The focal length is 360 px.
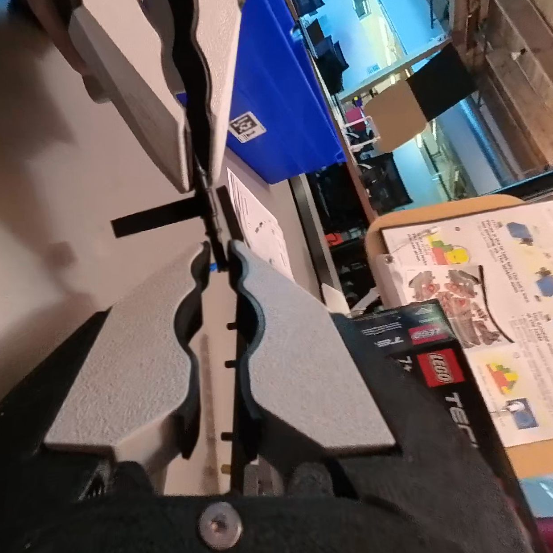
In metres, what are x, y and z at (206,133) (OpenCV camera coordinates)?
(-0.028, -0.056, 0.136)

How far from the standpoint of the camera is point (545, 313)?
0.508m

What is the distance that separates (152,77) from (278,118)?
0.279 meters

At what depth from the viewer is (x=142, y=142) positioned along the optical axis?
130mm

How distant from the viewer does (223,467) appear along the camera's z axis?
203mm

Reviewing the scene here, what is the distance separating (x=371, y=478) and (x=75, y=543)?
4.6 centimetres

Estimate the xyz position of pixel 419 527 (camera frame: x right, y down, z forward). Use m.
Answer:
(0.019, 0.035, 0.054)

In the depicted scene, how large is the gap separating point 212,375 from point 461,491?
0.596ft

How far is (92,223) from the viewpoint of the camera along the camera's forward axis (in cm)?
17.2

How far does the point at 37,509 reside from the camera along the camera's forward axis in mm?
49

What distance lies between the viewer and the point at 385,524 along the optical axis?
5.3cm

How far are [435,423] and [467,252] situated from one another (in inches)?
19.97

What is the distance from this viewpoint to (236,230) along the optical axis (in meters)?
0.174

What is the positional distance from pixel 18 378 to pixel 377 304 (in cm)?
196.3

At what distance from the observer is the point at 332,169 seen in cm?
217.0

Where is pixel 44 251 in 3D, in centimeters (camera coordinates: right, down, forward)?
(-10.1, -1.1, 14.0)

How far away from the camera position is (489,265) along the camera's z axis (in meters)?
0.524
